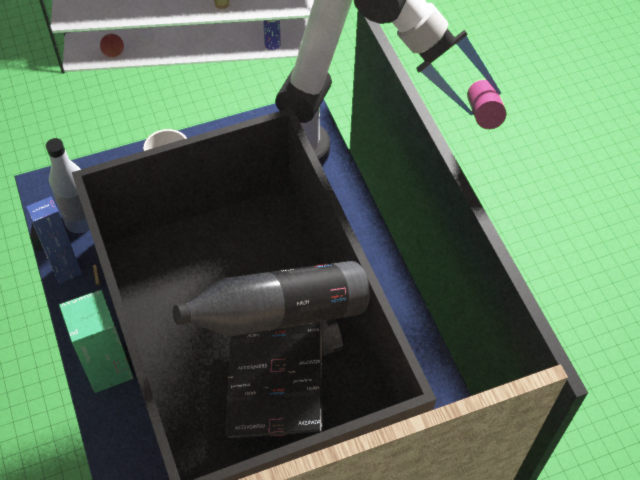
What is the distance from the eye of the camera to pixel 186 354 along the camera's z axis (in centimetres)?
170.5

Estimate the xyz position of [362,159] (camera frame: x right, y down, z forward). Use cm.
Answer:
(9.6, -18.1, 219.0)

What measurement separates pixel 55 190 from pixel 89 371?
346 millimetres

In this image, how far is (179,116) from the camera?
3011mm

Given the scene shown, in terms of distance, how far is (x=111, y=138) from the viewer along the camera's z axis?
116.59 inches

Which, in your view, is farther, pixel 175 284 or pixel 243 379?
pixel 175 284

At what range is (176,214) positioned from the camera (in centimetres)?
183.5

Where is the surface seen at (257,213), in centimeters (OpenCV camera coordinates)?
(-12.0, -5.1, 186.8)

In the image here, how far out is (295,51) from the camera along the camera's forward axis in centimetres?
315.0

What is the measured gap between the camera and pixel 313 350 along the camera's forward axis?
1598 mm

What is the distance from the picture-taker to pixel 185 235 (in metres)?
1.839

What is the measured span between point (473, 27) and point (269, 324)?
6.701 ft

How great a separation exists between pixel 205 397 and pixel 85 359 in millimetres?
220

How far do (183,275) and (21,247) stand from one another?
3.687ft

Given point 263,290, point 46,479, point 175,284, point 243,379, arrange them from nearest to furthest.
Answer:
point 263,290 → point 243,379 → point 175,284 → point 46,479

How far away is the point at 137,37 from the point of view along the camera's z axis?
3176mm

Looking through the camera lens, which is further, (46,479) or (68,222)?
(46,479)
